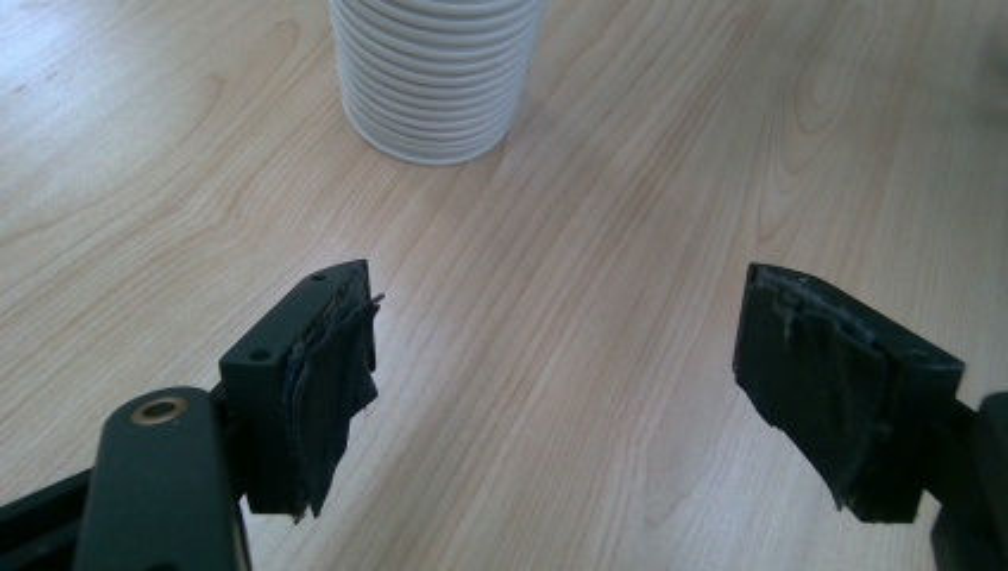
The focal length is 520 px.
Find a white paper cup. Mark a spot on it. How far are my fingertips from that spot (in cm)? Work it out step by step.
Where the fingertips would meet: at (548, 320), depth ~ 11.4 cm
White paper cup: at (431, 53), depth ~ 15.7 cm
Ahead = object depth - fingertip depth = 15.7 - 11.4 = 4.3 cm
Right of the fingertips ~ -3.2 cm
Down from the fingertips ~ -7.8 cm
Straight-line distance = sqrt(ahead**2 + right**2 + down**2) = sqrt(4.3**2 + (-3.2)**2 + (-7.8)**2) = 9.5 cm
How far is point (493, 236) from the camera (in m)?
0.20
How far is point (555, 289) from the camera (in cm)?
19.3
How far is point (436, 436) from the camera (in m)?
0.16
